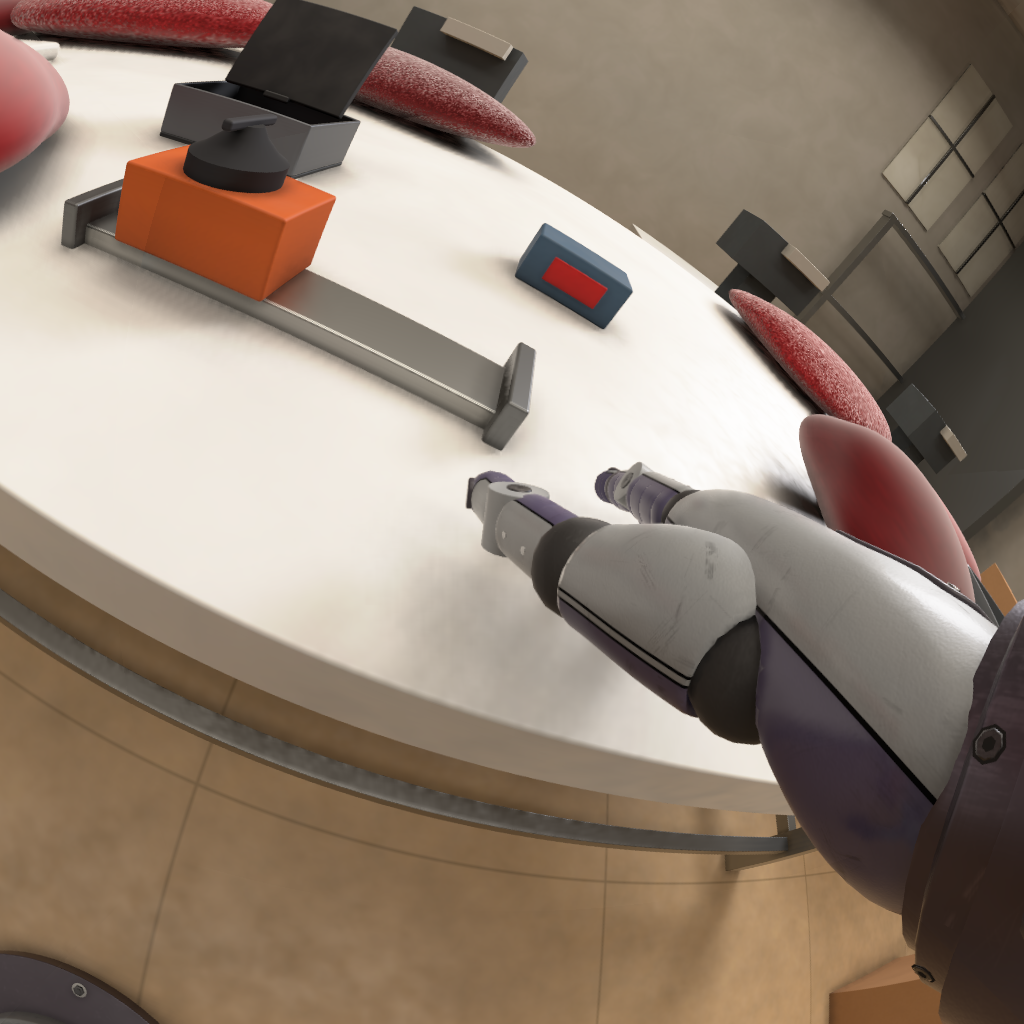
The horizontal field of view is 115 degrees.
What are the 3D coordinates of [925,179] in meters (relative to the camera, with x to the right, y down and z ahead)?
(3.364, -2.705, 2.513)

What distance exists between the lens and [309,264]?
0.245m

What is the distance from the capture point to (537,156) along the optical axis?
307.8 cm

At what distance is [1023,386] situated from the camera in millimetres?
2369

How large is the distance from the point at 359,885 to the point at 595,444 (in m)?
0.899

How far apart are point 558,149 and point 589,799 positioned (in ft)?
12.627

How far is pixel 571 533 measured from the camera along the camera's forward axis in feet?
0.369

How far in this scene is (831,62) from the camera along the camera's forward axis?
2136 mm

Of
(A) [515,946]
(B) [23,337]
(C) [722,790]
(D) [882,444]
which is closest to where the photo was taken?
(B) [23,337]

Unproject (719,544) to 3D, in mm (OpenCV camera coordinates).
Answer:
(38, 6, 88)

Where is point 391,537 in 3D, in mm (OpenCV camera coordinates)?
(-44, 9, 183)

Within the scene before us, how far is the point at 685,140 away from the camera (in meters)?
2.847

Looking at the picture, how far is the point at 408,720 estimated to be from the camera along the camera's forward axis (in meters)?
0.165

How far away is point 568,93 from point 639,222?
3.722 feet

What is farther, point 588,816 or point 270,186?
point 588,816

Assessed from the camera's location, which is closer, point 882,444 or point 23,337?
point 23,337

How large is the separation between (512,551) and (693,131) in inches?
159.24

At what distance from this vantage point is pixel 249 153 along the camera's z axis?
0.169m

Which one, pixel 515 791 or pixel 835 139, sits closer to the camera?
pixel 515 791

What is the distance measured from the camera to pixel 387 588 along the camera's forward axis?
0.553 ft

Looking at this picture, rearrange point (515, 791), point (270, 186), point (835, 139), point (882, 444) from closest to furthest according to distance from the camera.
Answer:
point (270, 186), point (882, 444), point (515, 791), point (835, 139)

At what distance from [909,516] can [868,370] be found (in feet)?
16.035

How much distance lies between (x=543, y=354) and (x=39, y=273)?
1.062 ft
